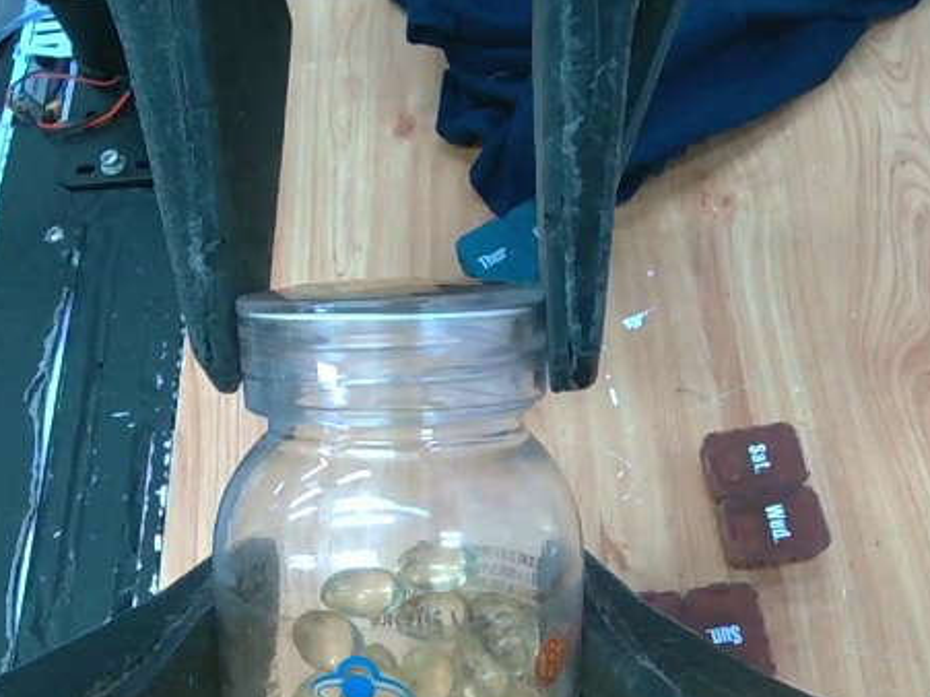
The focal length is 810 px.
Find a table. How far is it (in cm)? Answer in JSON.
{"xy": [862, 234], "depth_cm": 39.3}
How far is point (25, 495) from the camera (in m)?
0.382
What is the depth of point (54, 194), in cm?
44.7
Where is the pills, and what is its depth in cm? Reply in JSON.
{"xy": [411, 632], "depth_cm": 8.9}
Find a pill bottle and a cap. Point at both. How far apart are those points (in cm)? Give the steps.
Pill bottle: at (403, 530), depth: about 8.8 cm
Cap: at (390, 320), depth: about 8.5 cm
Gap in the image plane: about 2.3 cm
Depth gap = 8.8 - 8.5 = 0.3 cm
Total distance = sqrt(gap in the image plane^2 + depth gap^2) = sqrt(2.3^2 + 0.3^2) = 2.3 cm
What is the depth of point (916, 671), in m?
0.318
